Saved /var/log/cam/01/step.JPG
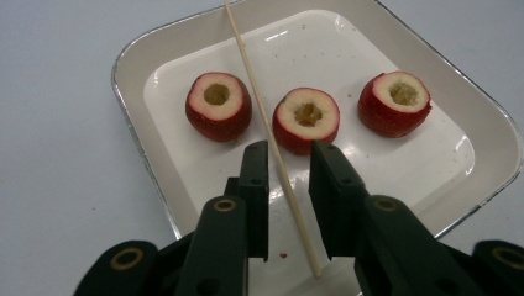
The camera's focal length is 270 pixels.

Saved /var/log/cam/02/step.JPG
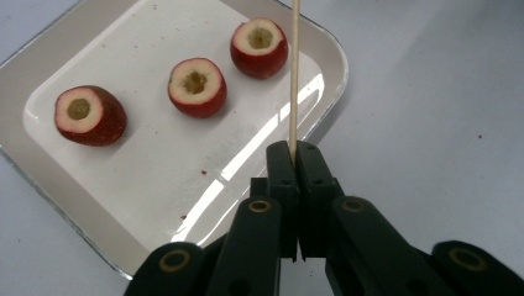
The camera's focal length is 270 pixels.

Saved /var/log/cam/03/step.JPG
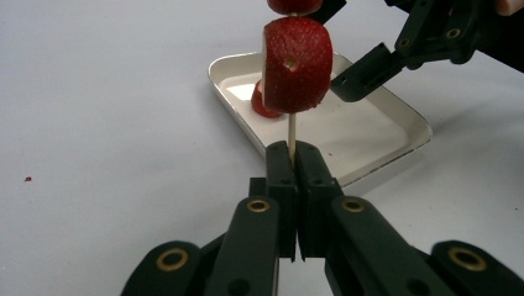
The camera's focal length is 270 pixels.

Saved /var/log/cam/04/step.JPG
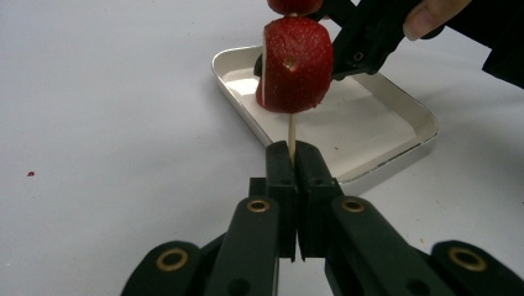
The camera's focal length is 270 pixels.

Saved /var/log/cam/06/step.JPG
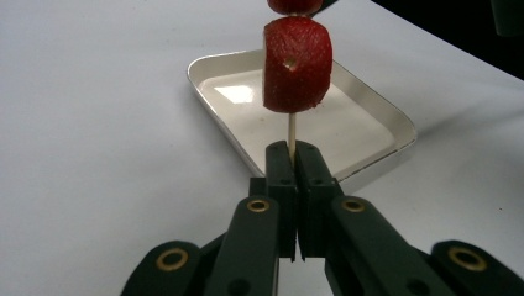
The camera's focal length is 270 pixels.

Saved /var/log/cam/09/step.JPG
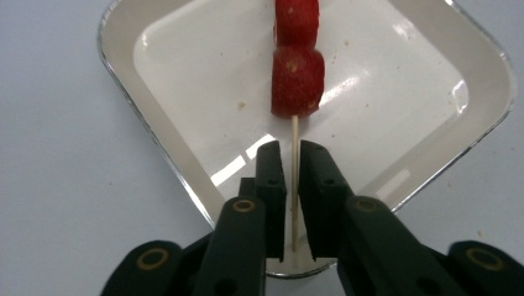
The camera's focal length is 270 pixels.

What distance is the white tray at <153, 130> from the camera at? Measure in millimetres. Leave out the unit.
110
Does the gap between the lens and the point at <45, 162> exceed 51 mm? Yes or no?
Yes
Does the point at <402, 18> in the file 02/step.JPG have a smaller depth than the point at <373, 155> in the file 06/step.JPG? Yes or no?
Yes
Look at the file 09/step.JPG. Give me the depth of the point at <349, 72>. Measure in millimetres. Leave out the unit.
136
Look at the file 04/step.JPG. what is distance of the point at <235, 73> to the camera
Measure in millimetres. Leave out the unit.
235
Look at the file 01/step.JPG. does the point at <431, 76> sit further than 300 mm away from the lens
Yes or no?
No
